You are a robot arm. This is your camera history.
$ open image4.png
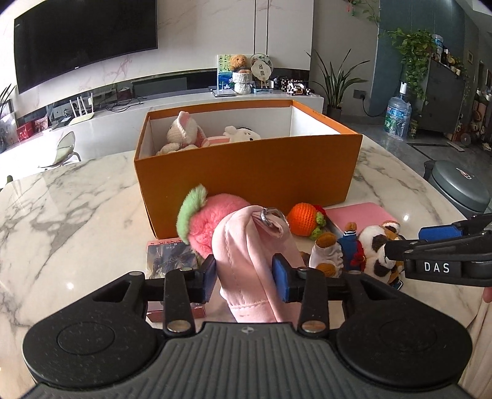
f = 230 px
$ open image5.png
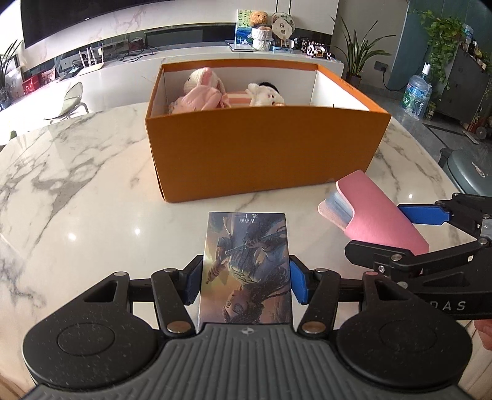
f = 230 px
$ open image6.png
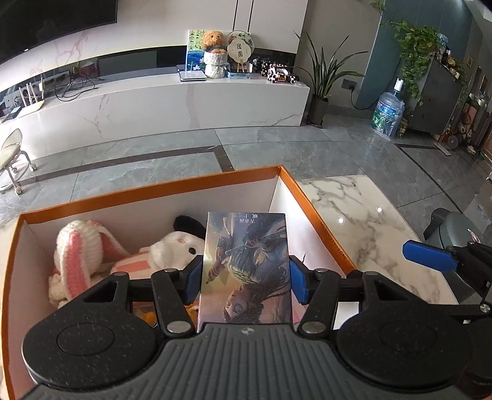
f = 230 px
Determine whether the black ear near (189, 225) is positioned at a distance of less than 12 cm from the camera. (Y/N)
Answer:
N
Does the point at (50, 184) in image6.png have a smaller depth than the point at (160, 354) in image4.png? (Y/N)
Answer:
N
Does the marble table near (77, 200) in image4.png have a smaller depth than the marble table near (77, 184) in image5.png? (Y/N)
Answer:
N
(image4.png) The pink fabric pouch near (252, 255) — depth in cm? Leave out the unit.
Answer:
13.5
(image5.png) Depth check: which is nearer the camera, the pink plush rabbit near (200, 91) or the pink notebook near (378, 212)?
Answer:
pink notebook
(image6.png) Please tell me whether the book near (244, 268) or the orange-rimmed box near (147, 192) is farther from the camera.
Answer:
orange-rimmed box
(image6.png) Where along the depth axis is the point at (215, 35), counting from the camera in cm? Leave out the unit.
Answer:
103.0
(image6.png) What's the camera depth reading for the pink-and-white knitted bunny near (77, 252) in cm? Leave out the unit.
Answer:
14.8
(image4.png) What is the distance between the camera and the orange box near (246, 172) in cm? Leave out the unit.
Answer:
25.5
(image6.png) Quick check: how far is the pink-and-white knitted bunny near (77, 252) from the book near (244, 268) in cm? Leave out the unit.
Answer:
13.8
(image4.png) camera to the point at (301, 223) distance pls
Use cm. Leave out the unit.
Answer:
26.8
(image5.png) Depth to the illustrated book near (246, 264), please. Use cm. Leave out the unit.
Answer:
13.3
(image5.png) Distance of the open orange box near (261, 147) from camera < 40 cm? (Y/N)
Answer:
Y
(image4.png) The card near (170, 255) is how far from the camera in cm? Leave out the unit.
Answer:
23.0
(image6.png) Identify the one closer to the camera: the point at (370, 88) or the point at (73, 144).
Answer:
point at (73, 144)
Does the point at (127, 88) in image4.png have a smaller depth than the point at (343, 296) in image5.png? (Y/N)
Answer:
N
